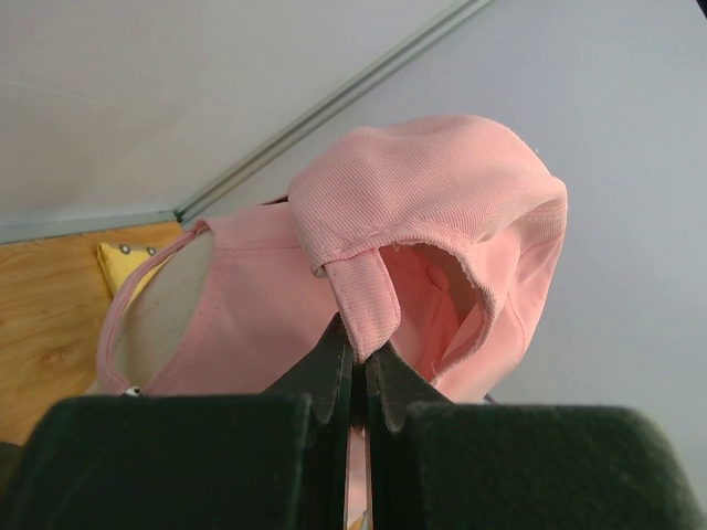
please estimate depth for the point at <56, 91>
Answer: 380 millimetres
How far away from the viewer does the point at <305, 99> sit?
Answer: 732 millimetres
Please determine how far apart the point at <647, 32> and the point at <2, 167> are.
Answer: 885 millimetres
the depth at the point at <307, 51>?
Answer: 577 millimetres
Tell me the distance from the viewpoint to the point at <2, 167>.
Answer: 436 millimetres
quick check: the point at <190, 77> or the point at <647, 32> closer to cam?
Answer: the point at <190, 77>
